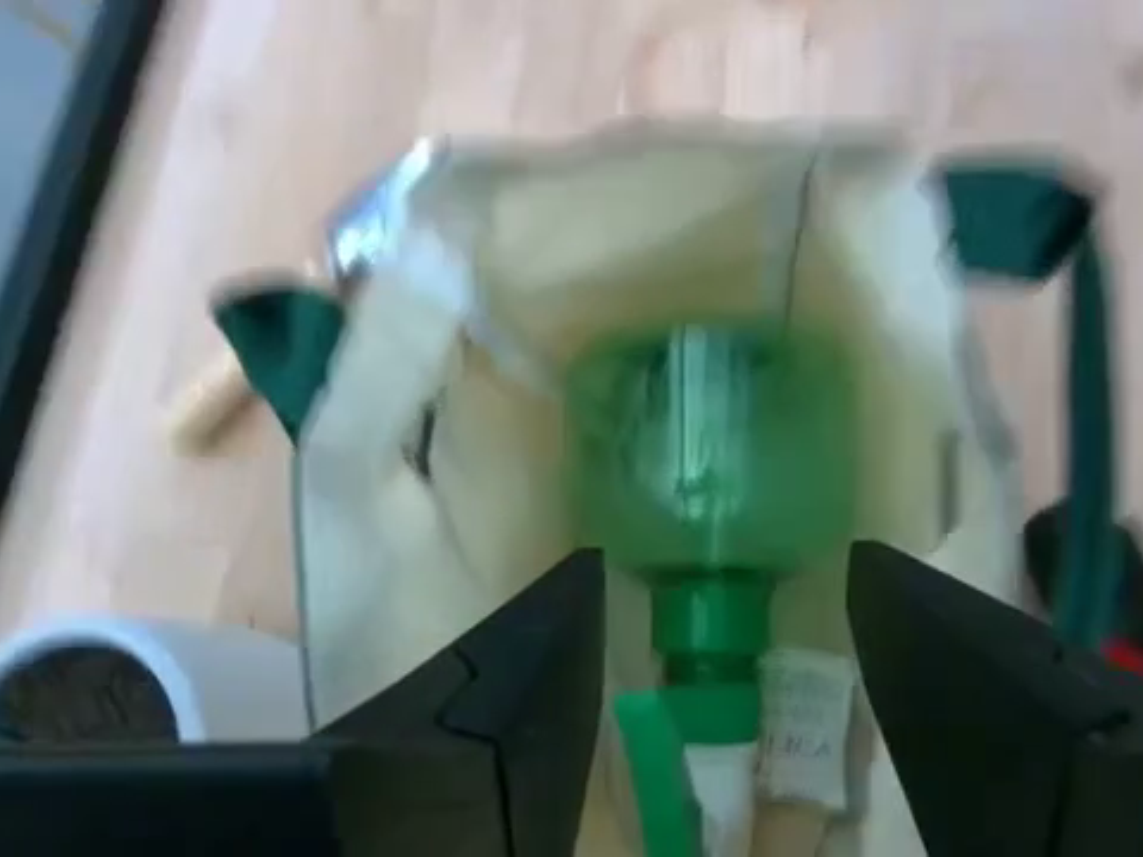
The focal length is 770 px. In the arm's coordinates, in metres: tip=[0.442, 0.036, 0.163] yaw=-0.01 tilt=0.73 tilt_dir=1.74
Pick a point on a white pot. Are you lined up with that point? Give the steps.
White pot: at (227, 670)
Going straight down, the gripper lands at: (749, 648)
Offset right in the picture ≈ -0.160 m
Offset up in the picture ≈ -0.004 m
Picture right, in the arm's axes = (cos(yaw), sin(yaw)) = (cos(-0.01), sin(-0.01)) = (1.000, -0.010)
Picture up, in the arm's axes = (-sin(yaw), cos(yaw)) = (0.010, 1.000)
Move = offset right × picture right + offset up × picture up = -0.160 × (1.000, -0.010) + (-0.004) × (0.010, 1.000) = (-0.160, -0.002) m
New position = tip + move = (0.442, 0.036) + (-0.160, -0.002) = (0.282, 0.034) m
Length of the move = √((-0.160)² + (-0.002)²) = 0.160 m
Lined up (within 0.02 m)? 0.160 ≥ 0.02, so no
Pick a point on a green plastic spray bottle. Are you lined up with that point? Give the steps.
Green plastic spray bottle: at (708, 405)
Going straight down, the gripper lands at: (749, 648)
Offset right in the picture ≈ -0.009 m
Offset up in the picture ≈ 0.063 m
Picture right, in the arm's axes = (cos(yaw), sin(yaw)) = (cos(-0.01), sin(-0.01)) = (1.000, -0.010)
Picture up, in the arm's axes = (-sin(yaw), cos(yaw)) = (0.010, 1.000)
Move = offset right × picture right + offset up × picture up = -0.009 × (1.000, -0.010) + 0.063 × (0.010, 1.000) = (-0.008, 0.063) m
New position = tip + move = (0.442, 0.036) + (-0.008, 0.063) = (0.434, 0.099) m
Length of the move = √((-0.008)² + 0.063²) = 0.064 m
Lined up (within 0.02 m)? 0.064 ≥ 0.02, so no
